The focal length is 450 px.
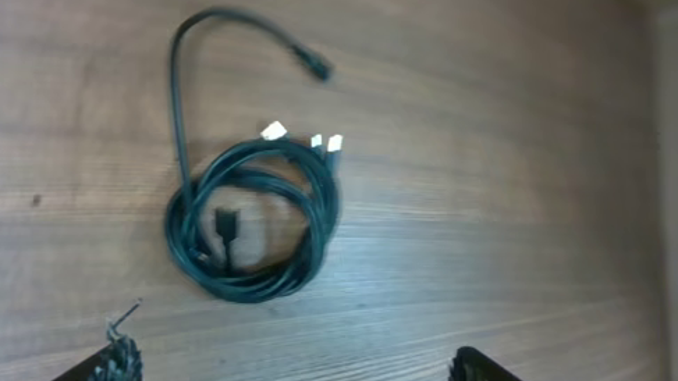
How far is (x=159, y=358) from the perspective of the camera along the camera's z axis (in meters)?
0.293

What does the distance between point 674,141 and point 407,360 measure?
0.705 meters

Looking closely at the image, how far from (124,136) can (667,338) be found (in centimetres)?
93.3

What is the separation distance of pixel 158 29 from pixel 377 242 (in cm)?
25.4

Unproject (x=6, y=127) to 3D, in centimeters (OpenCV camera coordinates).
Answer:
(-19.6, -3.8, 25.0)

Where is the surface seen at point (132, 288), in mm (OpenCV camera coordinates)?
(-136, 65, 286)

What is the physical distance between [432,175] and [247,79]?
219 millimetres

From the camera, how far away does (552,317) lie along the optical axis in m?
0.596

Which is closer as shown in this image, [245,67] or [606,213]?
[245,67]

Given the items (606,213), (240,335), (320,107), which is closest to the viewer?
(240,335)

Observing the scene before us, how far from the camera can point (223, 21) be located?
0.343 meters

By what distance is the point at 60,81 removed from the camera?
0.885 feet

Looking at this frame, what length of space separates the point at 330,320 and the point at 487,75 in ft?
1.131

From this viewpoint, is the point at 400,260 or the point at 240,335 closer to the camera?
the point at 240,335

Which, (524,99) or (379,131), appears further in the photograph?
(524,99)

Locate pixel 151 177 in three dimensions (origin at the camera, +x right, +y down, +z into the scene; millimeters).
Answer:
(-129, -9, 299)

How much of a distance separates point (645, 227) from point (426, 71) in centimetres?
55.4

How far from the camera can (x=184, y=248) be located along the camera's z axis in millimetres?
298

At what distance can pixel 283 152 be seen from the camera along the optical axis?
35.3 centimetres

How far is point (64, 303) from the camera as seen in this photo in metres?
0.260

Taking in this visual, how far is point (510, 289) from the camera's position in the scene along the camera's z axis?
54.3 cm

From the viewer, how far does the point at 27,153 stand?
0.838 feet

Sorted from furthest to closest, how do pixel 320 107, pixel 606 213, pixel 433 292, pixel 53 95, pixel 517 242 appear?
1. pixel 606 213
2. pixel 517 242
3. pixel 433 292
4. pixel 320 107
5. pixel 53 95
